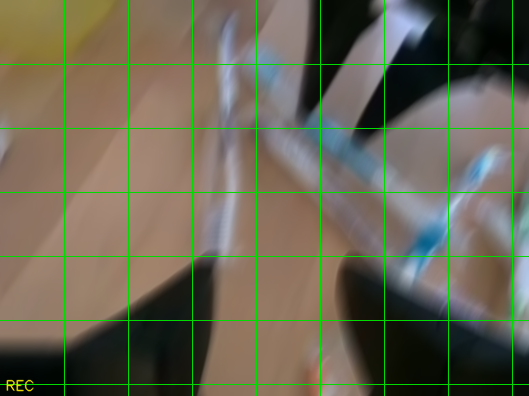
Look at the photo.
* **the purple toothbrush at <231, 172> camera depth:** 0.23 m
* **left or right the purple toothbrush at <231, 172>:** left
